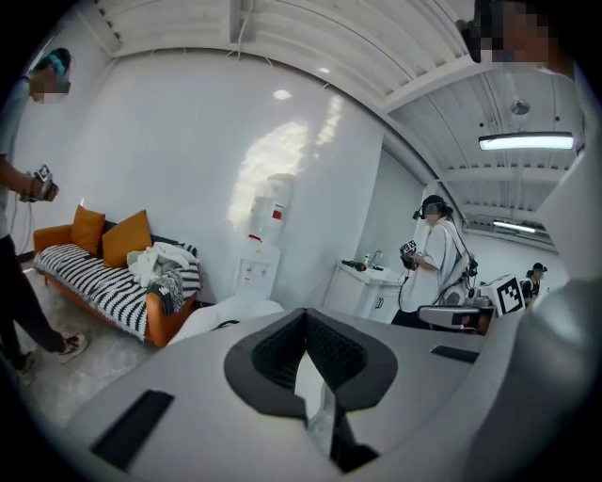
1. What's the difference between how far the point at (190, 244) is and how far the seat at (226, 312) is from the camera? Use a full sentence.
The extra depth of the point at (190, 244) over the seat at (226, 312) is 29cm.
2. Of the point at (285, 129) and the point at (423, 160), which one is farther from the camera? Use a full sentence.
In this photo, of the point at (423, 160) and the point at (285, 129), the more distant one is the point at (423, 160).
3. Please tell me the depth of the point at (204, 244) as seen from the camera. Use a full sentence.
The range from the camera to the point at (204, 244) is 109cm.
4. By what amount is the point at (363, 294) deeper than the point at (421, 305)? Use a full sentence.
The distance from the camera to the point at (363, 294) exceeds that to the point at (421, 305) by 46cm.
